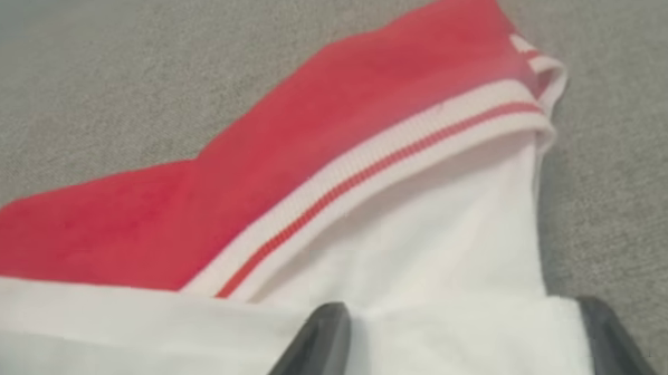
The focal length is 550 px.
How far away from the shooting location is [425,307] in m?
0.097

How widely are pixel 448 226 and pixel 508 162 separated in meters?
0.018

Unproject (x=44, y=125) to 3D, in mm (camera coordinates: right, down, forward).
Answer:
(-113, -23, 250)

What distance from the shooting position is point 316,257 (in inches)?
4.35

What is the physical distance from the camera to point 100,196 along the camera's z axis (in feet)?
0.554

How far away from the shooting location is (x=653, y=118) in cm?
10.9

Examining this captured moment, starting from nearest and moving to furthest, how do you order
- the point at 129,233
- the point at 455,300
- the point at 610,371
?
the point at 610,371 → the point at 455,300 → the point at 129,233

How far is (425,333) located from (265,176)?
53mm

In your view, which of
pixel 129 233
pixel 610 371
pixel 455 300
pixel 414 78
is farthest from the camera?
pixel 129 233

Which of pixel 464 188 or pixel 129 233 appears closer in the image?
pixel 464 188

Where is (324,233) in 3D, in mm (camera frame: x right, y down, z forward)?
(-2, 9, 110)

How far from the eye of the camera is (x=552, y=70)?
123mm

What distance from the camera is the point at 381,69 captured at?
131 millimetres

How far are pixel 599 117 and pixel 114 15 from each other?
0.867 ft

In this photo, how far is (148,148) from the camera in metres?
0.193

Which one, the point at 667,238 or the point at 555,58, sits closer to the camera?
the point at 667,238

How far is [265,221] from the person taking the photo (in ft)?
0.389

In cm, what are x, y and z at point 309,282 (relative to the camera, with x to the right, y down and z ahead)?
(-0.5, 1.9, 11.0)

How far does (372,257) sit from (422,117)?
30 millimetres

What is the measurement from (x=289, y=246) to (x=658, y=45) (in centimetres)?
9.6

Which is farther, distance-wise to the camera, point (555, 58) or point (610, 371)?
point (555, 58)

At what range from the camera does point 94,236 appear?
15.6cm

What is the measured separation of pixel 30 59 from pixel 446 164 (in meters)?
0.288
